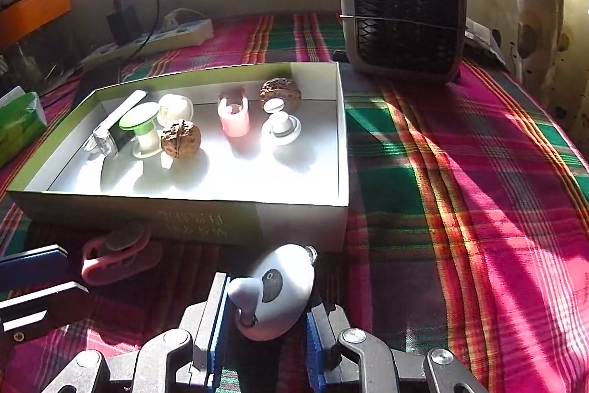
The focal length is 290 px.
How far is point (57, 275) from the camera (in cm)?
13.3
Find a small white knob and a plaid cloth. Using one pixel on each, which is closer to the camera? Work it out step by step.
Small white knob: pixel (245, 290), depth: about 10.1 cm
Plaid cloth: pixel (486, 245), depth: about 12.6 cm
Comparison: 10.1 < 12.6
Closer to the camera: small white knob
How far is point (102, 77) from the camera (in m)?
0.36
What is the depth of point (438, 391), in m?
0.05
